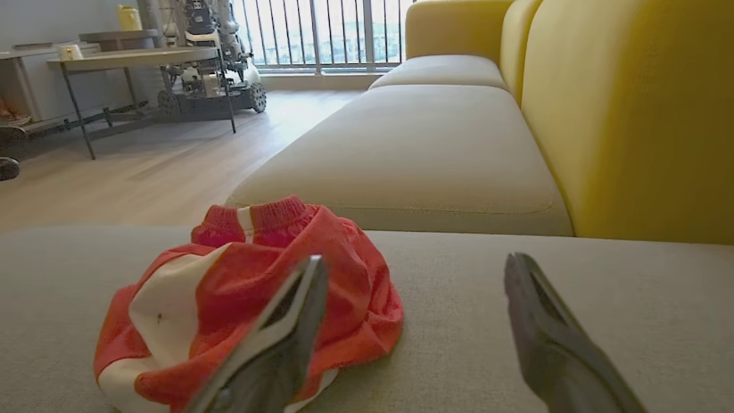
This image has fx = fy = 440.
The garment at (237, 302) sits 25.4 centimetres from the camera.
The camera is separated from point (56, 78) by 248.2 centimetres.
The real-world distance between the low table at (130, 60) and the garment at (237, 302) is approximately 234.6 centimetres.
